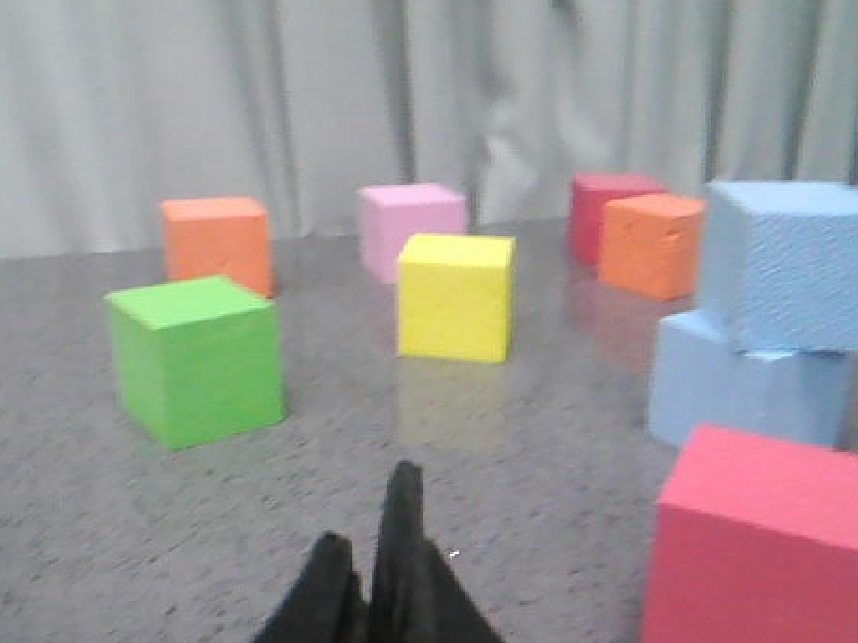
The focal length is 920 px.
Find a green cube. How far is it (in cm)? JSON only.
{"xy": [197, 341], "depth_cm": 41.6}
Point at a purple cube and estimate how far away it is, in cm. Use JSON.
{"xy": [394, 212], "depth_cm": 65.4}
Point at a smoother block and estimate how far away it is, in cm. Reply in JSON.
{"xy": [772, 549], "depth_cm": 26.3}
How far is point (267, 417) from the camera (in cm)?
45.1
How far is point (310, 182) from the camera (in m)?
0.778
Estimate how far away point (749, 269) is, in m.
0.377
